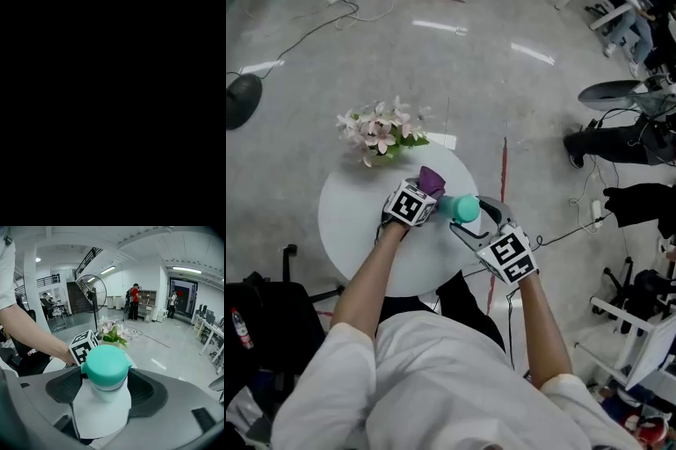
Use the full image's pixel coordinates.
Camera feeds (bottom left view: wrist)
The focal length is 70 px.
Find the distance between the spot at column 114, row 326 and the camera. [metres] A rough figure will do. Approx. 0.33 m.
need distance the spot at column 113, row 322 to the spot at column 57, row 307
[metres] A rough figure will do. Approx. 1.99 m.
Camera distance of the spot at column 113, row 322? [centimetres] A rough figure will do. Approx. 34 cm.
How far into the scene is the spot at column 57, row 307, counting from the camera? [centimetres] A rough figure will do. Approx. 138 cm.
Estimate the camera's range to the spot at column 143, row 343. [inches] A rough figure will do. Approx. 61 in.
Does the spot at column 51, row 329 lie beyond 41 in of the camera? Yes.
